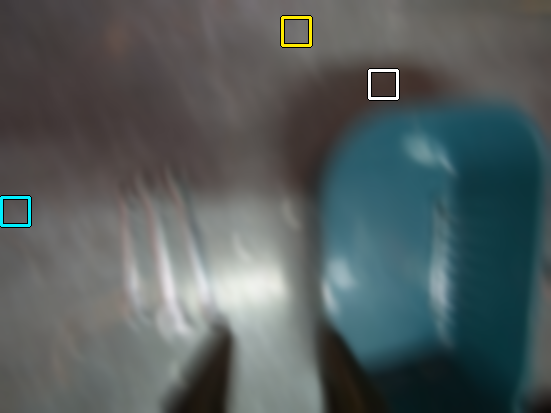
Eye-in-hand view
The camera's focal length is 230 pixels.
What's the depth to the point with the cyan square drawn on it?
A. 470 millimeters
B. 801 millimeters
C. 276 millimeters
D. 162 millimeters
D. 162 millimeters
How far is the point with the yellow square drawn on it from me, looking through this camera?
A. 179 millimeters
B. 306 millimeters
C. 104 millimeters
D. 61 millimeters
A. 179 millimeters
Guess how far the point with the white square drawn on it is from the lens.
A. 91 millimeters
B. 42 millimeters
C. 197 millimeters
C. 197 millimeters
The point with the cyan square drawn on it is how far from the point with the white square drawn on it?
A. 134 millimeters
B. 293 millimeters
B. 293 millimeters
